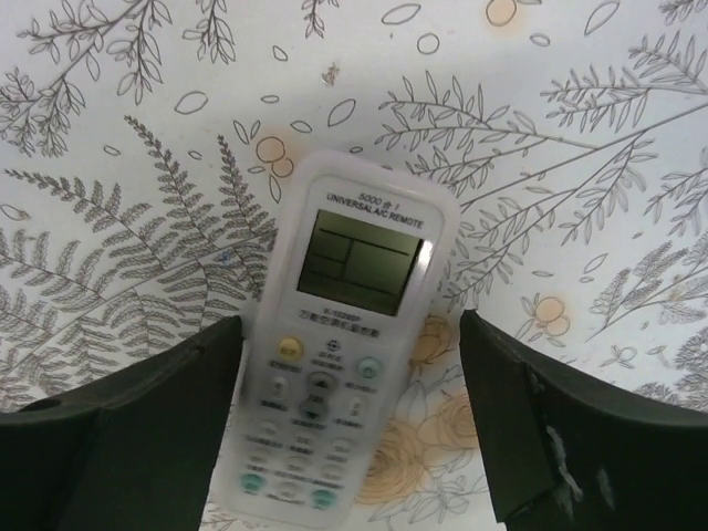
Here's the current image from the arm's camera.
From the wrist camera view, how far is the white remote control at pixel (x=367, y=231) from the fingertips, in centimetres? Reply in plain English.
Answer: Straight-line range from the fingertips to the white remote control: 4 cm.
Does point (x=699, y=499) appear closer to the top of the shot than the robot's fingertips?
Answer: No.
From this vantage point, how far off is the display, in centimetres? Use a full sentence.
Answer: The distance from the camera to the display is 12 cm.
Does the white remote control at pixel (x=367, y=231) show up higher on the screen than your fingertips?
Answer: Yes.
